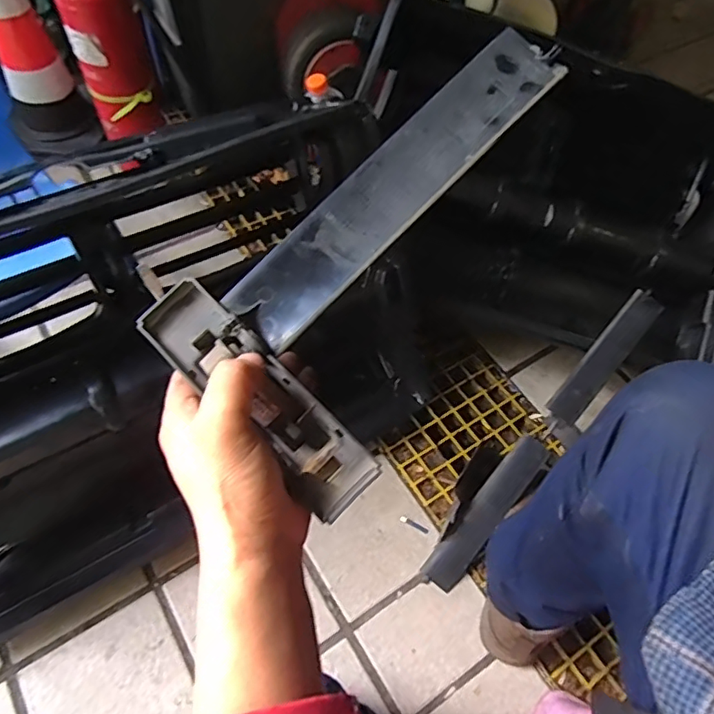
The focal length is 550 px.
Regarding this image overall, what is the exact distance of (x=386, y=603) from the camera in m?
0.843

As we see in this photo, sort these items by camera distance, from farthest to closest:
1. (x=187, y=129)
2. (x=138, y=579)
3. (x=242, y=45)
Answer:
(x=242, y=45) > (x=138, y=579) > (x=187, y=129)

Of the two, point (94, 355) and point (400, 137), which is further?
point (94, 355)

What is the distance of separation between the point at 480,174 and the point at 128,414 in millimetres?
706

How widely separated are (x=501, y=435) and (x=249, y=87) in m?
1.034

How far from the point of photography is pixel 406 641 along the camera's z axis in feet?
2.684

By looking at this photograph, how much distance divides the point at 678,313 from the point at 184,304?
104.0 cm

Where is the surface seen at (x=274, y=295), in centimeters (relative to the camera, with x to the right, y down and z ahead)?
(-5.4, -4.0, 35.8)

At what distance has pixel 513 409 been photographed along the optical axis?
104.6 centimetres

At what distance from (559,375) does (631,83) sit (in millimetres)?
567

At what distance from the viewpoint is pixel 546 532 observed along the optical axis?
0.579 meters

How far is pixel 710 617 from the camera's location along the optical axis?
194mm

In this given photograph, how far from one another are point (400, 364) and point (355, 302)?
0.186 meters

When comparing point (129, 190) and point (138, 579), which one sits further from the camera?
point (138, 579)

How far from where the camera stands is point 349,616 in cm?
83.1

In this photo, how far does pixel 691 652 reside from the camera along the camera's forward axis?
0.599 feet

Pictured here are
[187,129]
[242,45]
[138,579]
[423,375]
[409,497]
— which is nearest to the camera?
[187,129]

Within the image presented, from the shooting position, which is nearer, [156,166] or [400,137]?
[400,137]

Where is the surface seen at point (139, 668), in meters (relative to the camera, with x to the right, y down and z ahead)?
(-0.305, 0.438, 0.766)

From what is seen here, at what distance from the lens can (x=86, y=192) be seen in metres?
0.628

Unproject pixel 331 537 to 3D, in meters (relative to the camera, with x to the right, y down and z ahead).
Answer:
(-0.042, 0.297, 0.895)

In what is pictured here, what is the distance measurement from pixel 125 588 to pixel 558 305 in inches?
36.40

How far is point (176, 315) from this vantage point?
0.368 metres
